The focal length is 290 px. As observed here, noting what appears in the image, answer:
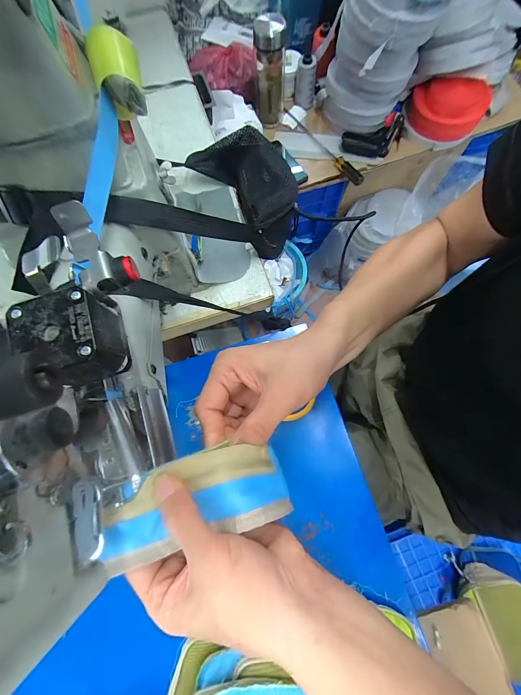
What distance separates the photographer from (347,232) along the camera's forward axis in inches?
40.41

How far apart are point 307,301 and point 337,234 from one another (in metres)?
0.297

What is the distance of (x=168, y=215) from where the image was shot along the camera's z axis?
305 mm

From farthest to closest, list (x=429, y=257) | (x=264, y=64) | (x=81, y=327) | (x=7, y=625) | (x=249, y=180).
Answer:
1. (x=264, y=64)
2. (x=249, y=180)
3. (x=429, y=257)
4. (x=81, y=327)
5. (x=7, y=625)

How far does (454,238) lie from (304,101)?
84.5cm

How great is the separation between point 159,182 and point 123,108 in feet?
0.261

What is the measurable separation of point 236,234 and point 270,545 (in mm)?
340

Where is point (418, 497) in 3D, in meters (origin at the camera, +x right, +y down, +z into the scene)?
(0.243, 0.229, 0.438)

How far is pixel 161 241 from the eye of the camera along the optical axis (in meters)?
0.320

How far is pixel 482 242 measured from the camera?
0.298 metres

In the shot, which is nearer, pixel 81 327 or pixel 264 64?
pixel 81 327

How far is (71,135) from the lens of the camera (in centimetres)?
22.4

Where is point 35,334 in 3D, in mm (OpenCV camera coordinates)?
(-112, -6, 143)

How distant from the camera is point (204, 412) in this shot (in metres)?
0.226

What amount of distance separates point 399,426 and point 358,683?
1.174 feet

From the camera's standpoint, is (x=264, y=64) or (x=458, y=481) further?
(x=264, y=64)

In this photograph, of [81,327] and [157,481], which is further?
[157,481]

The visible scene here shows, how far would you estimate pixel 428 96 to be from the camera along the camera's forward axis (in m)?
0.773

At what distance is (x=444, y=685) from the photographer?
0.576ft

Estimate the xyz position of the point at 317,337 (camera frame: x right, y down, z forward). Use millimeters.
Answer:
(49, -9, 249)

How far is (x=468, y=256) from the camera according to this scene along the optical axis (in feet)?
1.040

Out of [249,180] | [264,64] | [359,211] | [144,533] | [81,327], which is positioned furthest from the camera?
[359,211]

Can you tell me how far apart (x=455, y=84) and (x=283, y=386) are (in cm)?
103.9
